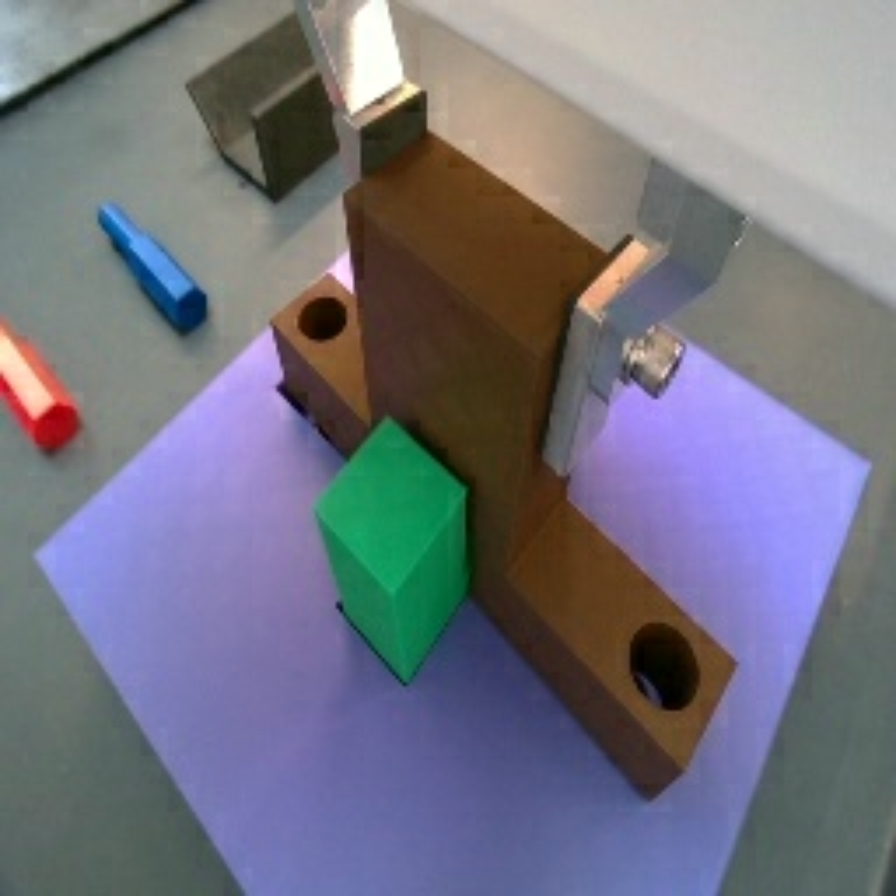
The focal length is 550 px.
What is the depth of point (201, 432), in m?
0.227
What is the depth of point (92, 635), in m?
0.189
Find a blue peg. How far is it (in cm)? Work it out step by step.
Pixel: (148, 260)
Edge pixels: (135, 279), (166, 251)
Span in pixels = √((166 - 135)² + (279 - 251)²) = 42 px
Real span ≈ 2.5 cm
Depth = focal length × real span / span in pixels = 550 × 2.5 / 42 = 32.7 cm
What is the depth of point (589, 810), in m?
0.164
